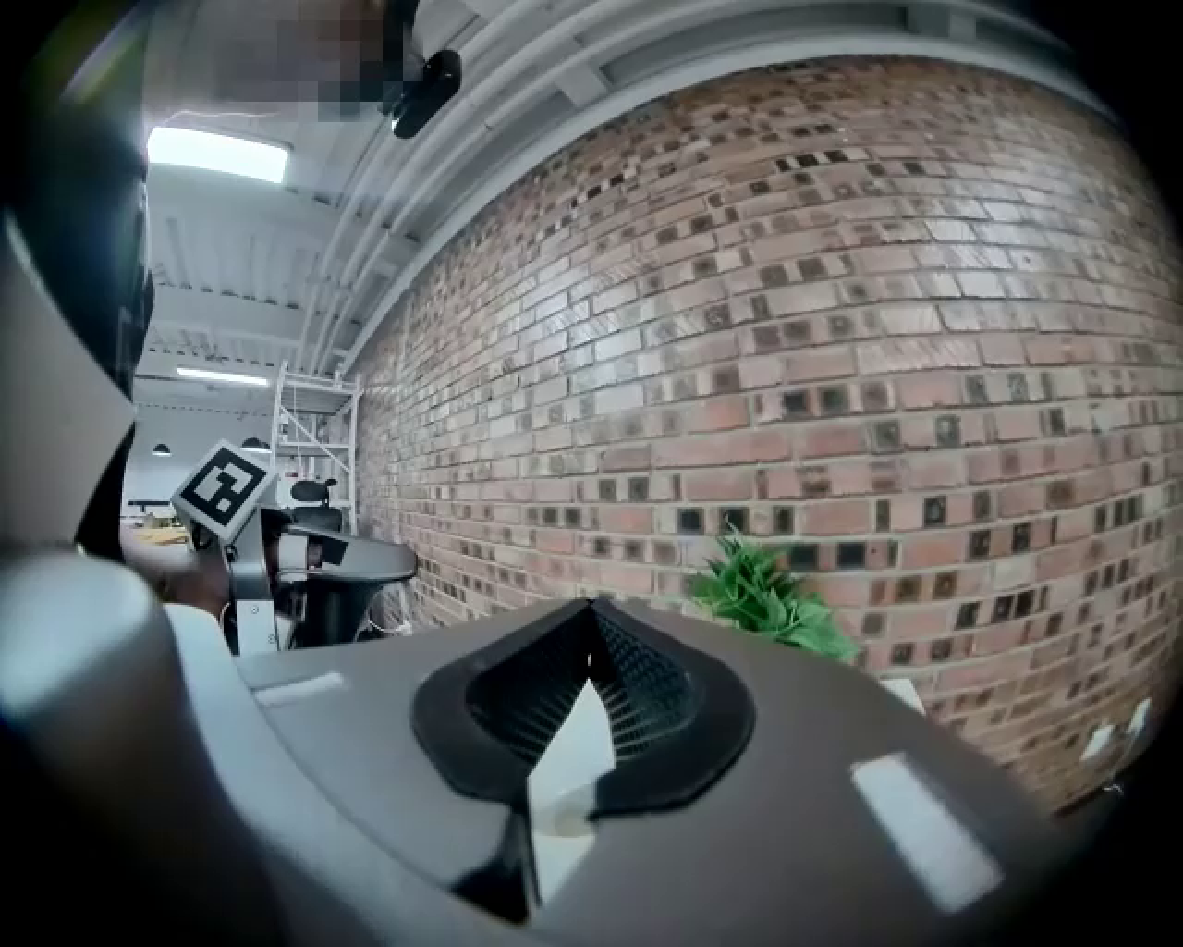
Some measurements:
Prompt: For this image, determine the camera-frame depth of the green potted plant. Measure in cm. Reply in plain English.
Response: Approximately 30.1 cm.

